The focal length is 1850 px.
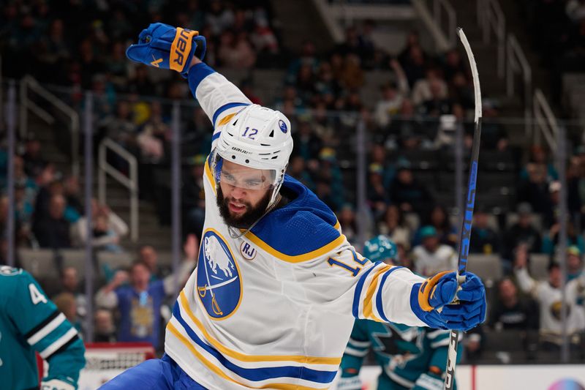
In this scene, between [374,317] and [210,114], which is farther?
[210,114]

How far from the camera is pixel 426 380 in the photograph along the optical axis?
835cm

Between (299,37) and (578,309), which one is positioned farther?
(299,37)

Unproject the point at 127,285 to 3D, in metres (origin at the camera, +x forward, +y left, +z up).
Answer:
(12.53, 1.12, -0.61)

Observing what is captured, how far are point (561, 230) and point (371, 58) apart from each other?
6.72 meters

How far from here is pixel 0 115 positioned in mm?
12438

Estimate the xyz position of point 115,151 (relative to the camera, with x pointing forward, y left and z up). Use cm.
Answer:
(1272, 121, 30)

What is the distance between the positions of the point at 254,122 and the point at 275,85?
12.7m

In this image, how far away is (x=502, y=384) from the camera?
1011 centimetres

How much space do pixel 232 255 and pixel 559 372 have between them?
5181 millimetres

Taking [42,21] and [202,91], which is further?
[42,21]

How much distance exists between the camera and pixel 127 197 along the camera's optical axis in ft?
42.2

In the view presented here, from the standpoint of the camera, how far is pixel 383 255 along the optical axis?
8.44 m

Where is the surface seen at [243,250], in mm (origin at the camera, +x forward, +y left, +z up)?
(5381, 141, -162)

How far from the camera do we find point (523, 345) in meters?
13.1

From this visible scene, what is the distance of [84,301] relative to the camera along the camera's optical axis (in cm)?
1229

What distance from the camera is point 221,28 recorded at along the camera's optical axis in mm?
19790

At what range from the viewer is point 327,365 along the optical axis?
17.9ft

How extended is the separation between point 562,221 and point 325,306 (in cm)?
883

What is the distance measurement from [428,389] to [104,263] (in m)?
4.67

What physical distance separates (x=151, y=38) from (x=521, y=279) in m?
7.35

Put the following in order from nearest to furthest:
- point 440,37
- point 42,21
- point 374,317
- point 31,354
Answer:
point 374,317 → point 31,354 → point 42,21 → point 440,37

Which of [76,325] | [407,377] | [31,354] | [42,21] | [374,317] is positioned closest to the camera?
[374,317]
